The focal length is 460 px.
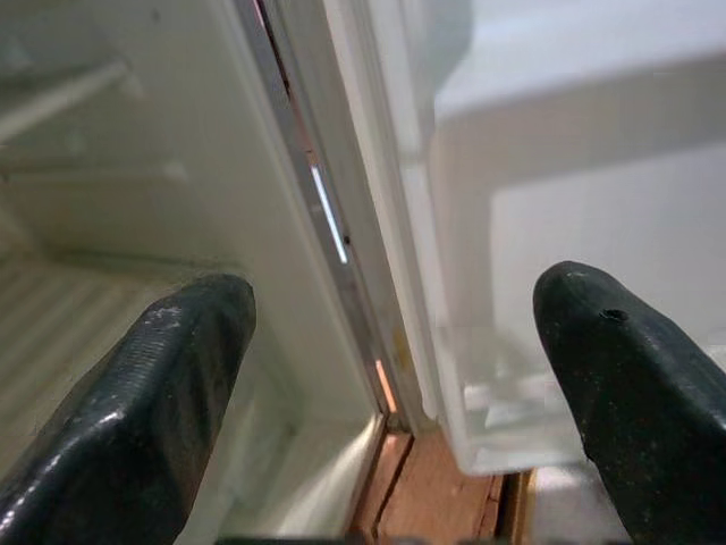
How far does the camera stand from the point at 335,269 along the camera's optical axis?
14.50 inches

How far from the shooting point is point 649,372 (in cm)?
6.6

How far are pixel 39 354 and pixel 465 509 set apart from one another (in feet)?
1.395

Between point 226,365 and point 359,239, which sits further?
point 359,239

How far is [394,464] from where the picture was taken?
0.536 m

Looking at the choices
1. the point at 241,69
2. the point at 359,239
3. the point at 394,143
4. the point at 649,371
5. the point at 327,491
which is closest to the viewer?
the point at 649,371

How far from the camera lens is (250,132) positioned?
29.4 centimetres

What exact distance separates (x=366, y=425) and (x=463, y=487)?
0.405 ft

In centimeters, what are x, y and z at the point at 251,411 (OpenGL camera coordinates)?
(-11.6, -14.3, -47.3)

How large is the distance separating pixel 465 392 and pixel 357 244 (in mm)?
140

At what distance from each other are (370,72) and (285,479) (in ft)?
1.459

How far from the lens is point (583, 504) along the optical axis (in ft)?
2.130

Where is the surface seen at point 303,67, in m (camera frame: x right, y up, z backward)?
(-0.037, 0.125, -0.284)

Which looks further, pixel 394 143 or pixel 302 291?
pixel 302 291

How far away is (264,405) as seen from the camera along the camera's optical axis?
49.1 centimetres

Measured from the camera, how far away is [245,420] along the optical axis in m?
0.465

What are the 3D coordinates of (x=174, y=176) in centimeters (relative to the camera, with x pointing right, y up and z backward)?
(-14.1, 7.0, -34.4)

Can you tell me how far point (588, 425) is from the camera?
3.26 inches

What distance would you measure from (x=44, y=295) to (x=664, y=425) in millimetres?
484

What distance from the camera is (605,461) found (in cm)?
7.9

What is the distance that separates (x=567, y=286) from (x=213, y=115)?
26.3 cm

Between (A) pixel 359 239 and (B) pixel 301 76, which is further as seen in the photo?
(A) pixel 359 239

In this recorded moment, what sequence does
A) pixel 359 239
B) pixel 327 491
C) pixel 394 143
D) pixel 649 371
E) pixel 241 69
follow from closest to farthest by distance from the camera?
1. pixel 649 371
2. pixel 394 143
3. pixel 241 69
4. pixel 359 239
5. pixel 327 491
